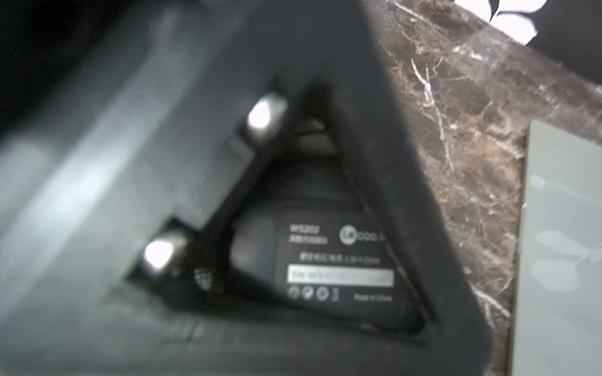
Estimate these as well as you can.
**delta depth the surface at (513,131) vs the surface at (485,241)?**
Around 7.5 cm

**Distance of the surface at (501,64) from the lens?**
Around 40.6 cm

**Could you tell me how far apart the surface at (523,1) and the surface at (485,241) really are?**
Around 36.7 cm

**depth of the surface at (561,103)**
Around 37.4 cm

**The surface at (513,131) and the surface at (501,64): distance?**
Around 11.9 cm

